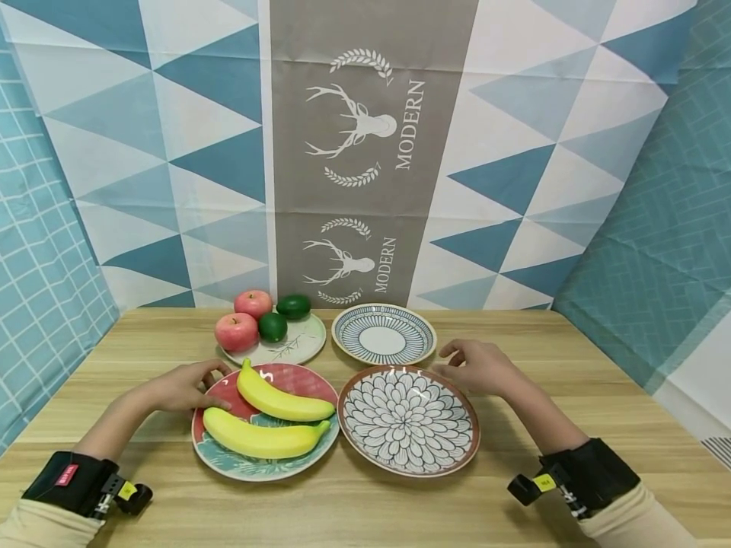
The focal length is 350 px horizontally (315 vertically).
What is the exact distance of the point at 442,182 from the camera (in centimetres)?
67.4

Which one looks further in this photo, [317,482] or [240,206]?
[240,206]

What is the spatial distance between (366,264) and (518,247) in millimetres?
314

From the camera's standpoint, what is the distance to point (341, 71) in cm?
55.2

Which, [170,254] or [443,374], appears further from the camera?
[170,254]

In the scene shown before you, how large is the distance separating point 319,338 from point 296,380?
0.143 meters

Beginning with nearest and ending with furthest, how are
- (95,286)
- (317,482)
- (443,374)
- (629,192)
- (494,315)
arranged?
(317,482) → (443,374) → (95,286) → (629,192) → (494,315)

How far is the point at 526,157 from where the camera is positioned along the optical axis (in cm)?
65.4

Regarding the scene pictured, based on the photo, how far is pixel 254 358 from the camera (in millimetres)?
644

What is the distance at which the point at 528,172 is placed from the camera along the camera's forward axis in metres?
0.675

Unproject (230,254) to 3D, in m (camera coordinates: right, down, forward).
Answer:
(-0.280, -0.044, 0.708)

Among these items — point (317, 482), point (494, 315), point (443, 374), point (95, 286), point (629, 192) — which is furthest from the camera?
point (494, 315)

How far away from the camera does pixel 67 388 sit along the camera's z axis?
541mm

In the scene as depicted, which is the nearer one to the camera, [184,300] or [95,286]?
[95,286]

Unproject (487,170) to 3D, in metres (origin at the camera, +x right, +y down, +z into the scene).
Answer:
(0.218, -0.208, 0.664)

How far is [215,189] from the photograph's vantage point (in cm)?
62.4

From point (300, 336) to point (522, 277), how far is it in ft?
1.679

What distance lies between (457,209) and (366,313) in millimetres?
294

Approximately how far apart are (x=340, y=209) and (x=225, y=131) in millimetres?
252

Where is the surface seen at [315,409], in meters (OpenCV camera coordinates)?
(-0.073, 0.220, 0.512)

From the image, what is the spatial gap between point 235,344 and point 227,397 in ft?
0.360

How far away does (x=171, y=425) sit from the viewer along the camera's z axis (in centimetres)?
49.7

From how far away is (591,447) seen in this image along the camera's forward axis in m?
0.411
